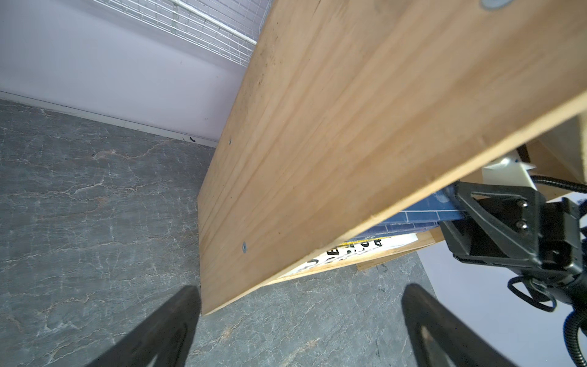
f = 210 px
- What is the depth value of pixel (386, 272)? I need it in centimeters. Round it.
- 61 centimeters
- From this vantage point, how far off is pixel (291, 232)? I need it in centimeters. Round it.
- 14 centimeters
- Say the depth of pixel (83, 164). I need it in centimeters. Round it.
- 35 centimeters
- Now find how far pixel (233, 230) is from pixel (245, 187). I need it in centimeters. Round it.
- 6 centimeters
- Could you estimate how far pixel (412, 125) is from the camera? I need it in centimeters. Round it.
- 8 centimeters
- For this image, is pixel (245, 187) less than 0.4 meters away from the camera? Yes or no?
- Yes
